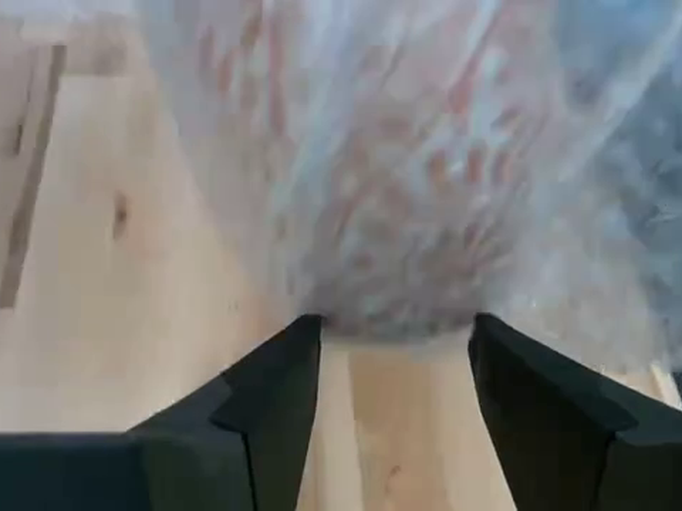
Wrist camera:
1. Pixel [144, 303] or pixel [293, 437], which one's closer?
Pixel [293, 437].
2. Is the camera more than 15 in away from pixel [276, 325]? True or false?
False.
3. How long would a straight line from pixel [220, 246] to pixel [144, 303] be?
2.0 in.
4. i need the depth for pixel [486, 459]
9.2 in.
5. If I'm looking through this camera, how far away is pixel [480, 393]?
3.8 in.
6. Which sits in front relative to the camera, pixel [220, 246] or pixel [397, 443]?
Pixel [397, 443].
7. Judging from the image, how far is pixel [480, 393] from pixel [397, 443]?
6.0 in.
